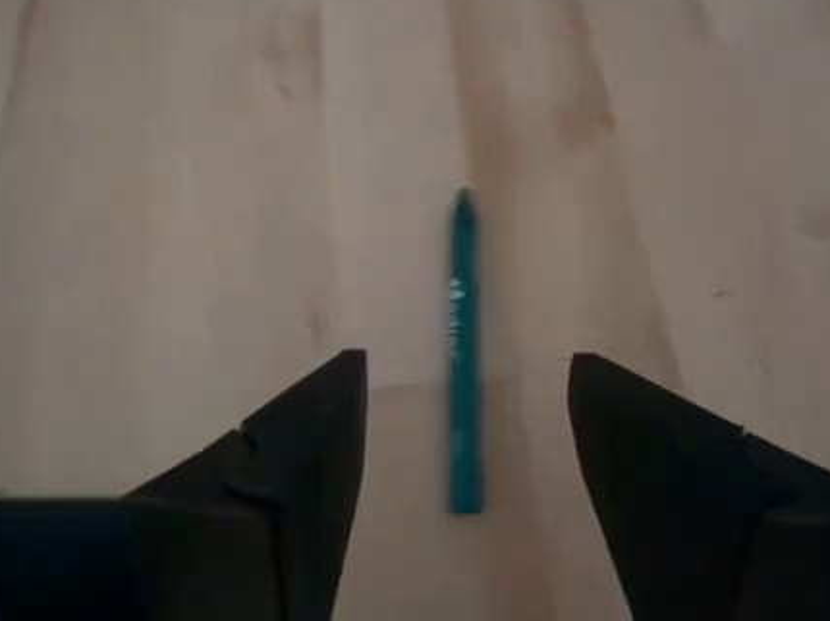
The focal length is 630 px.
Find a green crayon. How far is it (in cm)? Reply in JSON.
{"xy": [464, 361], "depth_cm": 16.9}
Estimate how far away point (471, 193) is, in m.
0.191
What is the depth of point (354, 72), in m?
0.203
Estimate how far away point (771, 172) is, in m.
0.207
